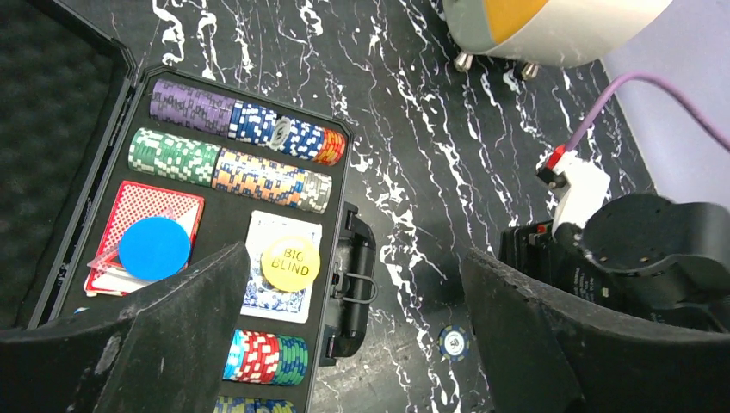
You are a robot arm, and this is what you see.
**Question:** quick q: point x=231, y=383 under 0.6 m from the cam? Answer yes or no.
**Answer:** yes

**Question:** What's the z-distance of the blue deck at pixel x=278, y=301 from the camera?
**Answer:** 0.322 m

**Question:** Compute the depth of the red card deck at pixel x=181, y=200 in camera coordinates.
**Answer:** 0.313 m

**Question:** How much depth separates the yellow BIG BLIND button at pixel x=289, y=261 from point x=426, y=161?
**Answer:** 0.167 m

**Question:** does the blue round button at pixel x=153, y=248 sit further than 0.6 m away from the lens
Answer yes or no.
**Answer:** no

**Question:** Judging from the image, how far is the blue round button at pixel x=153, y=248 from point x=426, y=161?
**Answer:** 0.331 m

